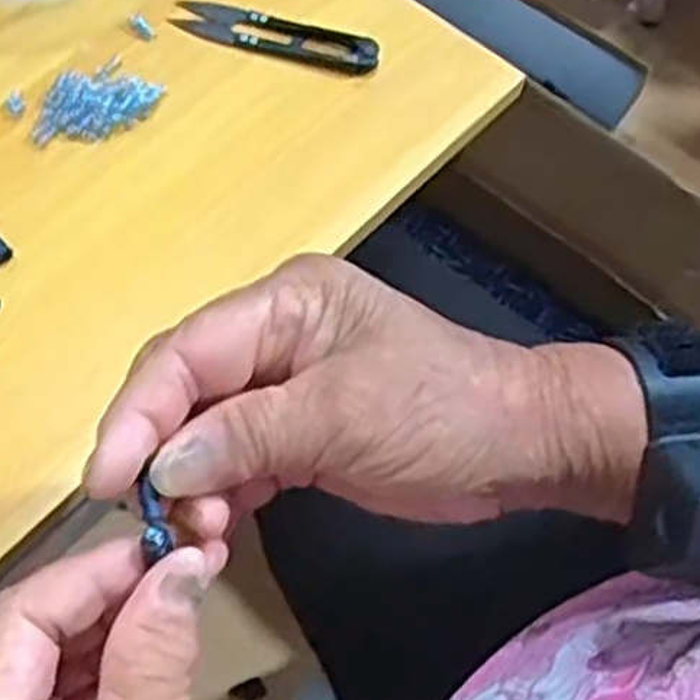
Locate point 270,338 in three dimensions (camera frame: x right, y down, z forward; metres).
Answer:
(-0.022, -0.003, 0.279)

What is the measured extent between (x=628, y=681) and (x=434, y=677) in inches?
6.37

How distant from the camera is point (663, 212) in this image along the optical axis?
0.805m

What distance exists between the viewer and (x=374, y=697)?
444 millimetres

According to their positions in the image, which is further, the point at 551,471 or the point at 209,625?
the point at 209,625

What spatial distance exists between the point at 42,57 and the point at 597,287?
0.596m

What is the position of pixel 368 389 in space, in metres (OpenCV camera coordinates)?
(0.005, 0.010, 0.274)

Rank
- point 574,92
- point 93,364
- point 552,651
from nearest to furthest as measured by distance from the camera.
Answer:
point 552,651
point 93,364
point 574,92

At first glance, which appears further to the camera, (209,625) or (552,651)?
(209,625)

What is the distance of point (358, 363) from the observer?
0.275 m

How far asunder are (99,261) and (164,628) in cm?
19.6

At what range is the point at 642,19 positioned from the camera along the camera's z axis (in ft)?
3.919

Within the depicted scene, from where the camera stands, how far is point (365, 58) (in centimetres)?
47.5

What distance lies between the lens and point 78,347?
1.294ft

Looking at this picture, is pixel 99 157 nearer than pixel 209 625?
Yes

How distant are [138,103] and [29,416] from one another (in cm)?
15.5

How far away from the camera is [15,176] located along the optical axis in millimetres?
433

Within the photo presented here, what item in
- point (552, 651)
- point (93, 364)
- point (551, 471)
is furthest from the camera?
point (93, 364)

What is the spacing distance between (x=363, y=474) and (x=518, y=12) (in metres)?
0.854

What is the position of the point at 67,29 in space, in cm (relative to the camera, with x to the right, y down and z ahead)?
(-13.4, -15.2, 47.0)

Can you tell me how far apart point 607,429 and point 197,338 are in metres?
0.116

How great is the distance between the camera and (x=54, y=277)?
411mm

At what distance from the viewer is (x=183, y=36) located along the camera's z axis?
482mm
